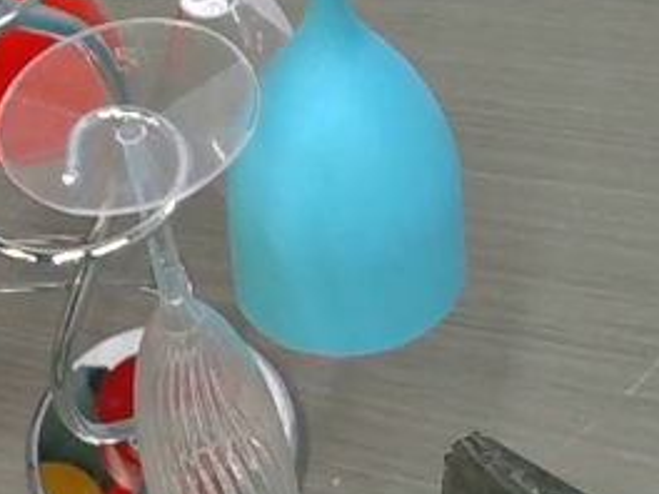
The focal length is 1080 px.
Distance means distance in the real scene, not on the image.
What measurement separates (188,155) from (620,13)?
55.2 centimetres

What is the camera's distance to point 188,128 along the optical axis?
0.788 ft

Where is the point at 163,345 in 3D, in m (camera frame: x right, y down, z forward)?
(-0.050, 0.029, 0.316)

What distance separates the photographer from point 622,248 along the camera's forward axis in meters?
0.62

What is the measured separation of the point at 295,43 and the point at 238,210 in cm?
6.2

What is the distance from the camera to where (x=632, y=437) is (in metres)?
0.56

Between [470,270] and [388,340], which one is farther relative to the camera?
[470,270]

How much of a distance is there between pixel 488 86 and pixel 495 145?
0.05 meters

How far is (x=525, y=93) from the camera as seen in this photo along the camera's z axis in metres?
0.69

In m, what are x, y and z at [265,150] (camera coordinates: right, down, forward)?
(-0.022, -0.030, 0.350)

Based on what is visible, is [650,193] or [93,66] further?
[650,193]

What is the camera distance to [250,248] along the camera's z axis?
1.225ft

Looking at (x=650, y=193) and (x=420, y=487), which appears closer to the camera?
(x=420, y=487)

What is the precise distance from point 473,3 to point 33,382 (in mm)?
380

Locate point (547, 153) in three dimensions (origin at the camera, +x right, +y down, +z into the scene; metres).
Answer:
(0.125, -0.054, 0.666)

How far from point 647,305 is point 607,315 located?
2.2 centimetres

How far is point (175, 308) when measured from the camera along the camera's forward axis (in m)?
0.30

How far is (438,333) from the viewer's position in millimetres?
599

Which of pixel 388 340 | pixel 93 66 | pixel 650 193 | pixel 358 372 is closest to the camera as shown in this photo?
pixel 93 66

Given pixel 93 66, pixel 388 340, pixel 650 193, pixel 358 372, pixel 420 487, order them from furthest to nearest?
pixel 650 193 > pixel 358 372 > pixel 420 487 > pixel 388 340 > pixel 93 66

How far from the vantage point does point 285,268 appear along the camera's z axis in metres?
0.36

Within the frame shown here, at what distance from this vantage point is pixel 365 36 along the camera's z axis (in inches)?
13.28

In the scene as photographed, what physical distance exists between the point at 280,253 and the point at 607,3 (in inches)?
17.61
